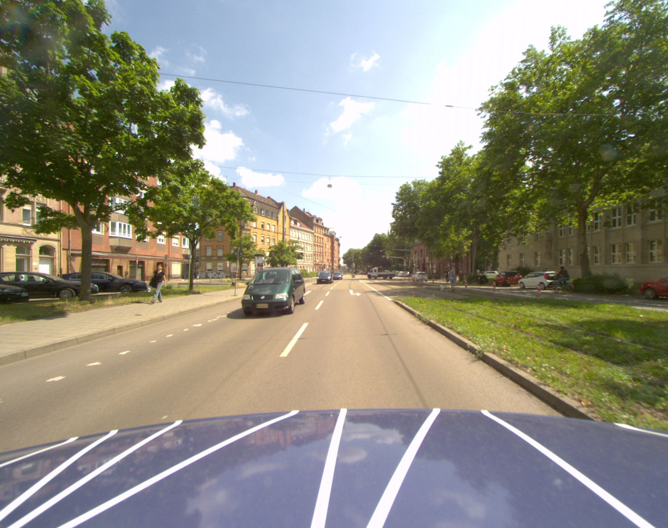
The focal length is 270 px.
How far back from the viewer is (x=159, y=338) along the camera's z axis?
744 centimetres

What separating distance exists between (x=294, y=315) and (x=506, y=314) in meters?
7.57

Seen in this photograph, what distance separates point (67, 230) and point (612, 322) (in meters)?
20.7

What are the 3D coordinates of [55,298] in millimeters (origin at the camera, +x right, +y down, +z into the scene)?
(-13160, 1639, 13511)

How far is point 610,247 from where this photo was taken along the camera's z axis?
26.2m

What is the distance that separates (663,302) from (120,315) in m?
24.1

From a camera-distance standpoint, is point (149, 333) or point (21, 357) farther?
point (149, 333)

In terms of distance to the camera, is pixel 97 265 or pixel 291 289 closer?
pixel 291 289

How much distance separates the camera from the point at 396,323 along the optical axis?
8.33m

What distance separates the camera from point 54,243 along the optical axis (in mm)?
25537

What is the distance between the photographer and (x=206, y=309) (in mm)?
12265

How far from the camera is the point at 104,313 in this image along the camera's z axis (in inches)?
403

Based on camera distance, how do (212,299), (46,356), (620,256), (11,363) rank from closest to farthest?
1. (11,363)
2. (46,356)
3. (212,299)
4. (620,256)

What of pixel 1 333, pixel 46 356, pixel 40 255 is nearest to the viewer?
pixel 46 356

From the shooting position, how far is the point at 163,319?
9.59 metres

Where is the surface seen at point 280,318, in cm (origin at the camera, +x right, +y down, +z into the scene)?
(-188, 194, 986)

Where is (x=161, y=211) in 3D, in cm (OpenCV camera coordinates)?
(-854, -259, 1411)

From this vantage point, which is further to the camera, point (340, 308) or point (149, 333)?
point (340, 308)

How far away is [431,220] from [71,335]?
111ft

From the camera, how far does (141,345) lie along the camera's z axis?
678cm

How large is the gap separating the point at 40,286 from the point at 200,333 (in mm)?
11140

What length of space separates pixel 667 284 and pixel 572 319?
1080cm

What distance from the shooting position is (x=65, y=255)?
87.0ft
